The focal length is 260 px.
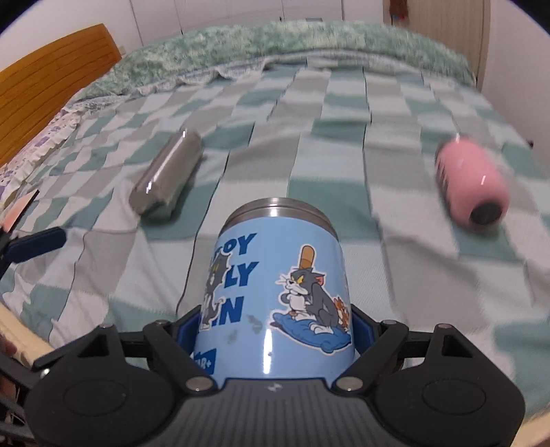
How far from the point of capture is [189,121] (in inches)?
19.37

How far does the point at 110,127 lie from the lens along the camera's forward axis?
2.003 feet

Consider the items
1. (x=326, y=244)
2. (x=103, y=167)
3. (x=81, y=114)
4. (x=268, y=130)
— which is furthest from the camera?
(x=81, y=114)

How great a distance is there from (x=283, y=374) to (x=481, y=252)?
0.272 metres

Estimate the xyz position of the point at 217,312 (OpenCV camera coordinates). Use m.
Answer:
(-0.024, 0.026, 0.098)

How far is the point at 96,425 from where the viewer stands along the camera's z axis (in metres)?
0.033

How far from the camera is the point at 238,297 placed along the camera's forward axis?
0.098 meters

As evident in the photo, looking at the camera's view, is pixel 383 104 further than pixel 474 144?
Yes

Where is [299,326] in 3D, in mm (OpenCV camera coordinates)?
(8, 28, 87)

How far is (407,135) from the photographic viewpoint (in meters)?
0.367

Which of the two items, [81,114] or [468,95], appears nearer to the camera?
[468,95]

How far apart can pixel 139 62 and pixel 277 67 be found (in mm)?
686

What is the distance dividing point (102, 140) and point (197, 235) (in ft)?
1.852

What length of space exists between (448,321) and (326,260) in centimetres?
16.2

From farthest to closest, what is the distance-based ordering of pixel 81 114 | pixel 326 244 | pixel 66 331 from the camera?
1. pixel 81 114
2. pixel 66 331
3. pixel 326 244

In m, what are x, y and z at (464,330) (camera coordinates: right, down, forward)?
(0.167, 0.073, 0.175)

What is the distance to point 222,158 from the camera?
14.66 inches

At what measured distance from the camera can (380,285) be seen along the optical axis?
8.72 inches

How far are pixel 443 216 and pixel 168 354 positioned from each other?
12.29 inches

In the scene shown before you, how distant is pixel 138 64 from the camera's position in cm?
79.9

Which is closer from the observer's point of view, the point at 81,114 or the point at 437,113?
the point at 437,113

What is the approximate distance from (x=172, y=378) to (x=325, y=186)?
0.292 meters

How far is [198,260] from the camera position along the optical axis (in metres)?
0.264
